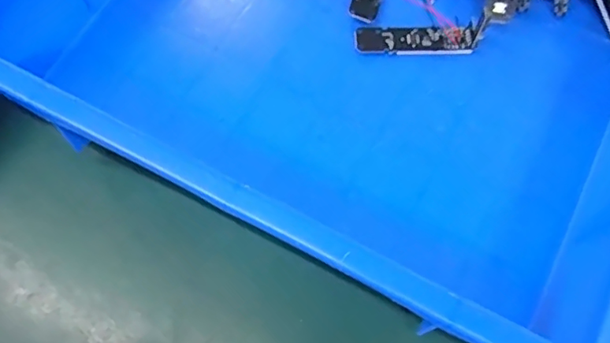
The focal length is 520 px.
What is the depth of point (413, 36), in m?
0.342
